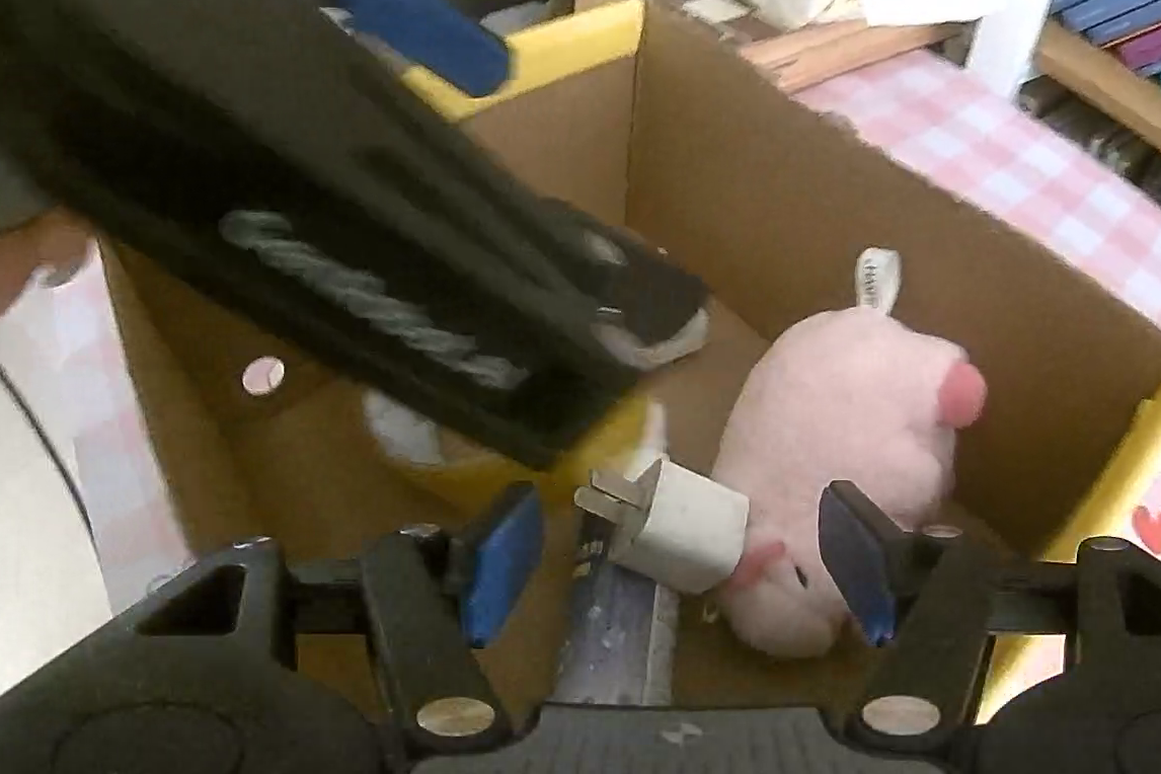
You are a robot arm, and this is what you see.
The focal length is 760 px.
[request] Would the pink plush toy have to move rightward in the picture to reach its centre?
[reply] no
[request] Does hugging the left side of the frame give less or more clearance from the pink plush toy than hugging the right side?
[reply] more
